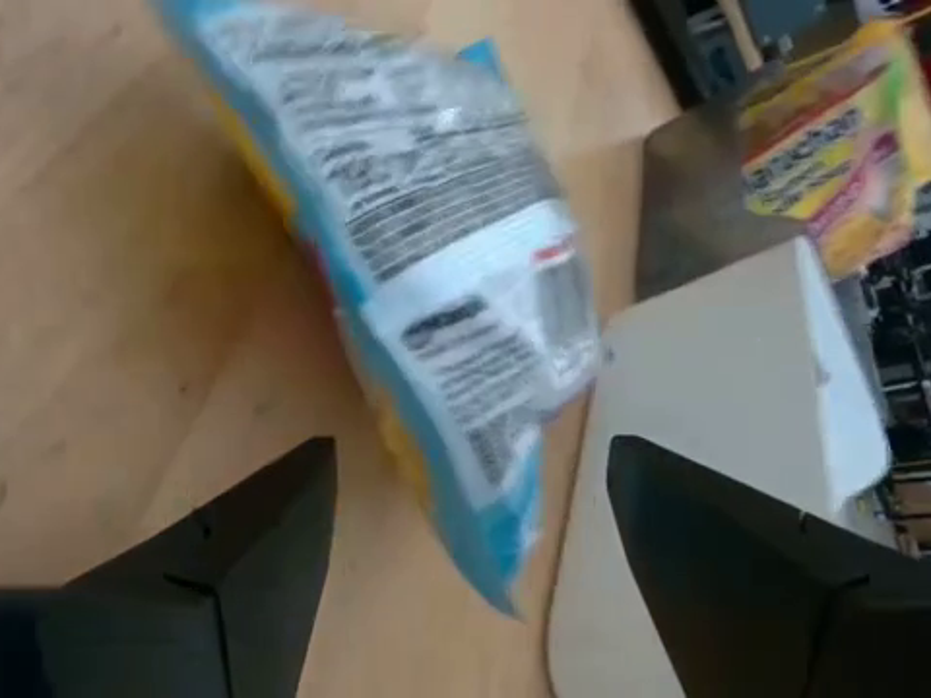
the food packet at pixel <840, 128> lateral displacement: Right by 23.0 cm
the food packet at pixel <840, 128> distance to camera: 34.8 cm
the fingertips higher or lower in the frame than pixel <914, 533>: Higher
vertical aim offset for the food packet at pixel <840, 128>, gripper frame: Up by 5.1 cm
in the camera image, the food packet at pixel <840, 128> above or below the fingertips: Above
